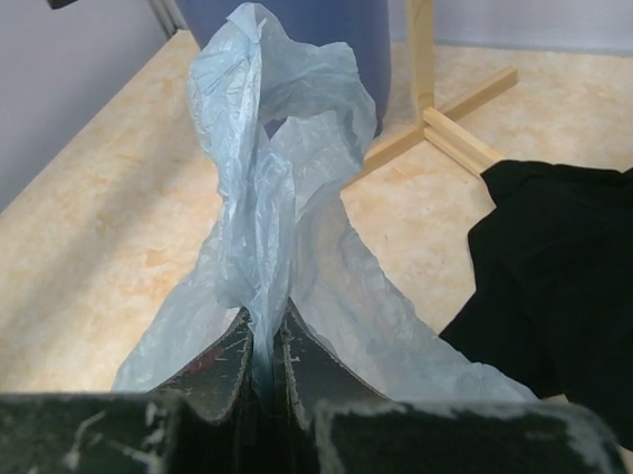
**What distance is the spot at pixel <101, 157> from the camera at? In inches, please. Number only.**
29.0

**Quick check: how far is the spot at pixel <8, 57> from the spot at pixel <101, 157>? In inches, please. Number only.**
8.4

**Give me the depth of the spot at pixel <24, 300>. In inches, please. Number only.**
23.3

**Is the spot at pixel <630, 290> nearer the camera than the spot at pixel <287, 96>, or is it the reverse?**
spot at pixel <287, 96>

